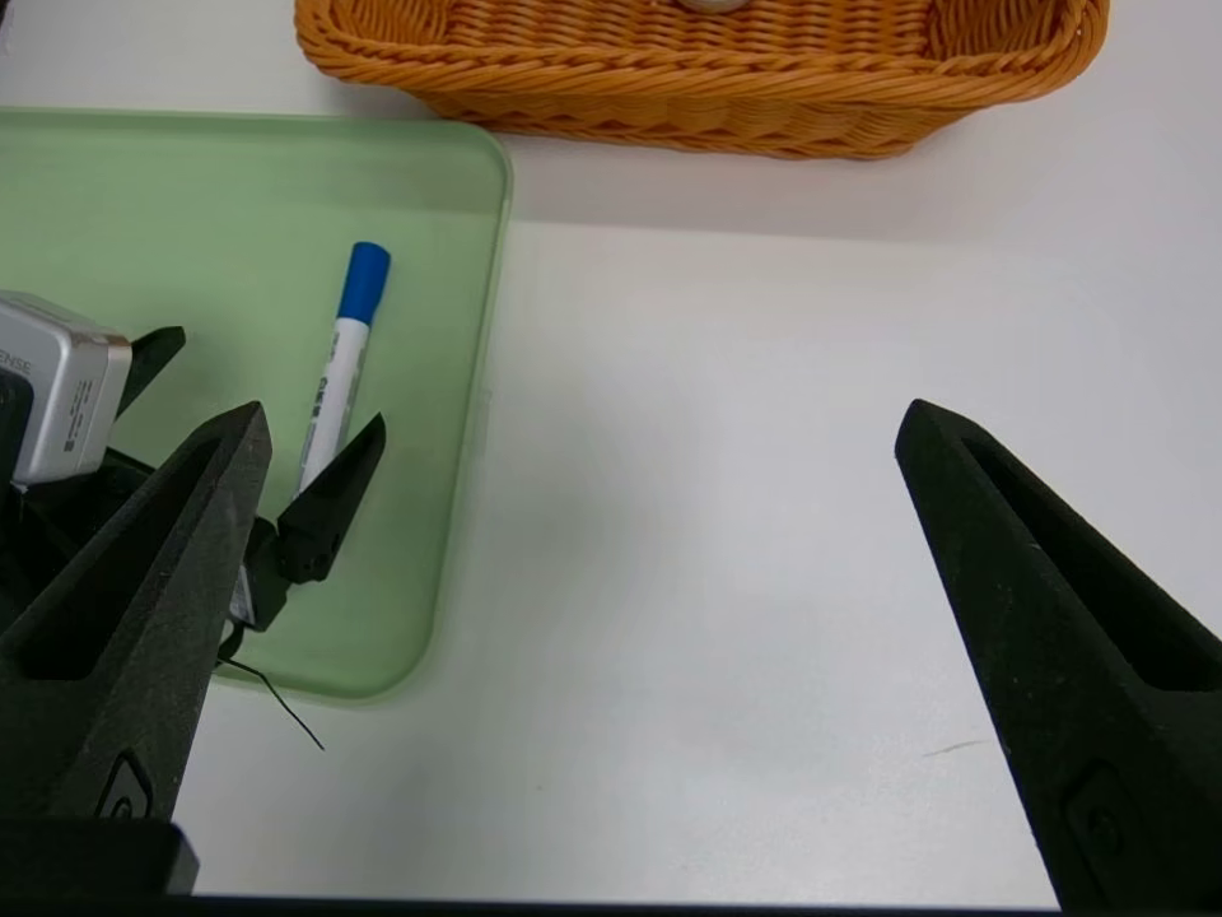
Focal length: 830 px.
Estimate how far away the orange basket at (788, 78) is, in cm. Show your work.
Actual span ≈ 26.1 cm
Edges: (344, 79), (1071, 79)
Span in the image = 1071 − 344 = 727 px
Distance from the camera = focal length × actual span / span in the image = 830 × 26.1 / 727 = 29.8 cm
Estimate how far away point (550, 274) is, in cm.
38.0
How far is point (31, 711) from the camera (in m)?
0.069
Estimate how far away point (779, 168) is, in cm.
37.9
